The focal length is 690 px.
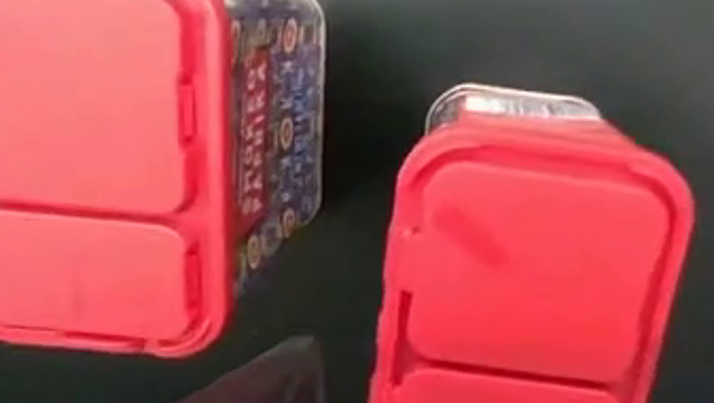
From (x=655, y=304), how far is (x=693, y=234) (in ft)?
0.340

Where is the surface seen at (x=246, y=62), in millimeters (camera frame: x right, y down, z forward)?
(-17, -21, 114)

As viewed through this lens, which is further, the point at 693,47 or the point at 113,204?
the point at 693,47

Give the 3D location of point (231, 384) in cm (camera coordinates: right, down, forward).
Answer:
(-1.5, 2.3, 8.7)

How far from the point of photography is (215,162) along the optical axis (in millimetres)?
103

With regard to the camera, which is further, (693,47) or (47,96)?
(693,47)

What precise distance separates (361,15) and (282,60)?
0.054m

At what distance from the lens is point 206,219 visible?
0.106m

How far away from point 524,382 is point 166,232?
0.190ft

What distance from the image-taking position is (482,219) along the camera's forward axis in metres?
0.097

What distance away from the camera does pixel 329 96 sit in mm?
192

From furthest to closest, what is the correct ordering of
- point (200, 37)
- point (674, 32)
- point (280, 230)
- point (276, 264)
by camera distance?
1. point (276, 264)
2. point (674, 32)
3. point (280, 230)
4. point (200, 37)

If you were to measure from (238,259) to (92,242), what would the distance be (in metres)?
0.022

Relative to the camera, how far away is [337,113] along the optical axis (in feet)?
0.632

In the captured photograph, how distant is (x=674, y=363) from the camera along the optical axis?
0.196 metres

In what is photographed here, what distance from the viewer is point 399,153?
0.192 m

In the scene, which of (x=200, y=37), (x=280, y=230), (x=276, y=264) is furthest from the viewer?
(x=276, y=264)

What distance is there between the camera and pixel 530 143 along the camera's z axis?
9.4cm

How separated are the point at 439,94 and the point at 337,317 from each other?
7.2 centimetres

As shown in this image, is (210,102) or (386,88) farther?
(386,88)

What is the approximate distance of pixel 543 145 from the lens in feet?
0.307

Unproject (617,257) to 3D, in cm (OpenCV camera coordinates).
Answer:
(3.8, 0.8, 9.5)

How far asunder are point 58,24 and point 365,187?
0.349 ft
